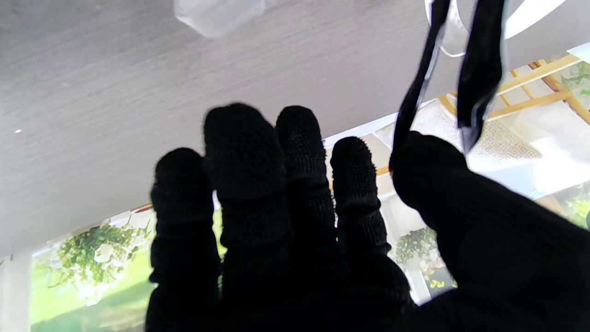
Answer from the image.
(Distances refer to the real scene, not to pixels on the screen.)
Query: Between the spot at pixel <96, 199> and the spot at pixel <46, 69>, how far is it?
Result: ~235 mm
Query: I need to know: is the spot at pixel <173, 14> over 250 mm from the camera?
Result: No
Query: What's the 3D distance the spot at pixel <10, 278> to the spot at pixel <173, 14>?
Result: ~577 mm
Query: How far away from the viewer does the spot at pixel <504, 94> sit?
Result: ~422 mm
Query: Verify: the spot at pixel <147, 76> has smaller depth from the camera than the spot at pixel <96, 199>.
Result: Yes
